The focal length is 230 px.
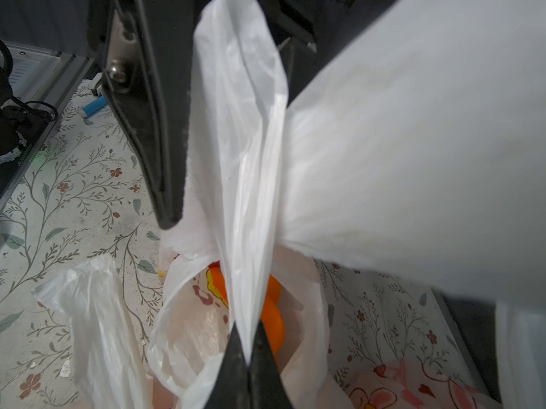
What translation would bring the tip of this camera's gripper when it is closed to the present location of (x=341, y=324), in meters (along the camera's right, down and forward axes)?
(0.111, 0.120, 0.267)

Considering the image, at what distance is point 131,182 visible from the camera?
0.373 meters

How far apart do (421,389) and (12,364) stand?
445 millimetres

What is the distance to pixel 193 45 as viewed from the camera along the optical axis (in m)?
0.065

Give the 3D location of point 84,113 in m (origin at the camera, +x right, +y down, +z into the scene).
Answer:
(-0.366, -0.164, 0.406)

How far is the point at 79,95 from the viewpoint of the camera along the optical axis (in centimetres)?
43.6

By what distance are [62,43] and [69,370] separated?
0.632m

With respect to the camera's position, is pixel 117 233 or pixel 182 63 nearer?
pixel 182 63

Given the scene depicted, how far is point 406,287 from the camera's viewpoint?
1.440 ft

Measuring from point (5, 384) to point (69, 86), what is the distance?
0.493 m

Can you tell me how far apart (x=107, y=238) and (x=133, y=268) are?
0.059m

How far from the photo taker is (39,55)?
461 mm

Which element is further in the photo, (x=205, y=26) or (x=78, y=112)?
(x=78, y=112)

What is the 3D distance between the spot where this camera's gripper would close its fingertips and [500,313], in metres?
0.222

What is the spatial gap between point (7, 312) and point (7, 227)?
0.111 metres

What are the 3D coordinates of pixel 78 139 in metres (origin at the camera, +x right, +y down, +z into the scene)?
(-0.355, -0.111, 0.383)

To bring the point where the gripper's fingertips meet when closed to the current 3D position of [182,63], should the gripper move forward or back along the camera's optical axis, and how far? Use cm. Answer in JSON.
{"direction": "back", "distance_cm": 3.2}

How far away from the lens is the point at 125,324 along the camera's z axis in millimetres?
146

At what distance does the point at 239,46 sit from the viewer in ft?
0.212

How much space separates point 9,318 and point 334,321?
415 mm

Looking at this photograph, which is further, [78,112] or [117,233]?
[78,112]

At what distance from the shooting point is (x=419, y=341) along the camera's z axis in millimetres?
390

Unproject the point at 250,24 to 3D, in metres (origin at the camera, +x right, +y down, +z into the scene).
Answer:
(-0.007, -0.048, 0.065)

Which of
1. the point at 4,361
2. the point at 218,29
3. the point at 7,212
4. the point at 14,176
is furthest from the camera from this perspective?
the point at 14,176

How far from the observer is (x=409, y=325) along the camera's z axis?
0.399 metres

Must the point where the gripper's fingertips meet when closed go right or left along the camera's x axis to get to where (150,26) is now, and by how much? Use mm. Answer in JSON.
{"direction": "left", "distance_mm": 25}

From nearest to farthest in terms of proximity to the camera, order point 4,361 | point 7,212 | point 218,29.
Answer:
point 218,29
point 4,361
point 7,212
